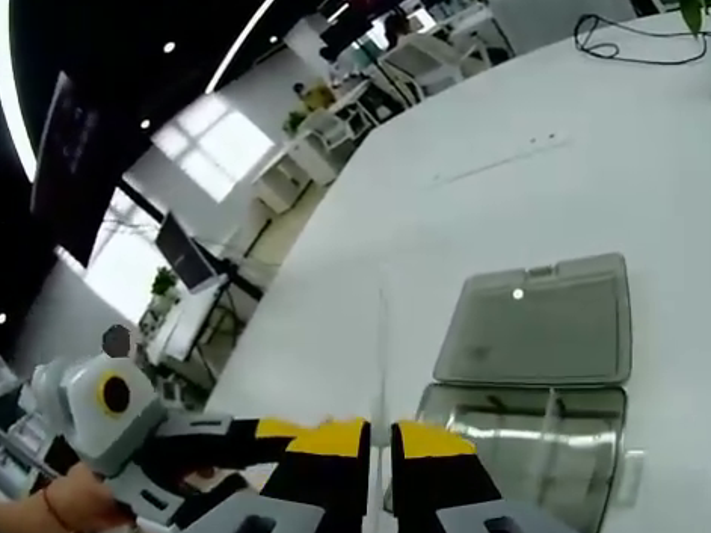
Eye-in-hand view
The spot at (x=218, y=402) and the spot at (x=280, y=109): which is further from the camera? The spot at (x=280, y=109)
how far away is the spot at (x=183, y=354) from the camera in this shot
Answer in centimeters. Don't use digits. Seventy-one centimetres
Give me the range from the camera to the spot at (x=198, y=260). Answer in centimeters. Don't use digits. Eighty-two centimetres
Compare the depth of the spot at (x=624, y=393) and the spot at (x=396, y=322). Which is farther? The spot at (x=396, y=322)
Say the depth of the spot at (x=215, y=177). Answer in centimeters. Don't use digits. Four hundred sixty-six centimetres
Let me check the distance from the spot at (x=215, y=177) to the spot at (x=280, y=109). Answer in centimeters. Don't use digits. One hundred eighty centimetres
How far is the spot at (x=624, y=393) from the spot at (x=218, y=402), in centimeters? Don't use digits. Seventy-four centimetres
